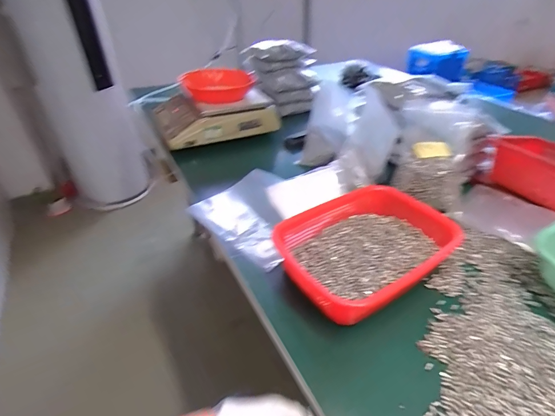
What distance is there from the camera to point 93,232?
2.294 metres

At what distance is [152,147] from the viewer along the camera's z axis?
226.8 cm

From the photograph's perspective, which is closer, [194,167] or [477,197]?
[477,197]

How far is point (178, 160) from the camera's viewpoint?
37.63 inches

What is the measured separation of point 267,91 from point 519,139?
0.804 meters

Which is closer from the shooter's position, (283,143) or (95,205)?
(283,143)

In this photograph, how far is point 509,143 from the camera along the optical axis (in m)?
0.716

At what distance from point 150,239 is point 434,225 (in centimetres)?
174.7

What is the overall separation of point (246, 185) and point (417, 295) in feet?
1.519

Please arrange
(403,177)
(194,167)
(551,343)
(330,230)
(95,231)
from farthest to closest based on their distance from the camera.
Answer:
(95,231)
(194,167)
(403,177)
(330,230)
(551,343)

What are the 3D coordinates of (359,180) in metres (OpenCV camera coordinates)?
(0.174, -0.058, 0.676)

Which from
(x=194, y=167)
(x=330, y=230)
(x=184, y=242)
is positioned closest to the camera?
(x=330, y=230)

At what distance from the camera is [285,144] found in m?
0.958

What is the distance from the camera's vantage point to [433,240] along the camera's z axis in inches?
22.42

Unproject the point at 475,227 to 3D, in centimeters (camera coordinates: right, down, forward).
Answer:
(39.8, 3.8, 63.0)

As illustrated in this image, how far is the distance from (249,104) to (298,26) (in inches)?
27.58

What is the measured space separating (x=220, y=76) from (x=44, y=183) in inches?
81.84

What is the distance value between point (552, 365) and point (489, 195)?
0.371 m

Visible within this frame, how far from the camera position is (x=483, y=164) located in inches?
29.14

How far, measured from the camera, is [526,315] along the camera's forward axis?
0.463 m

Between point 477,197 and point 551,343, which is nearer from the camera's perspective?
point 551,343

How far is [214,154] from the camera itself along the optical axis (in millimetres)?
974

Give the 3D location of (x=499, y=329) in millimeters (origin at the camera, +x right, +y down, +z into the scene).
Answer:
(318, 173, 446)
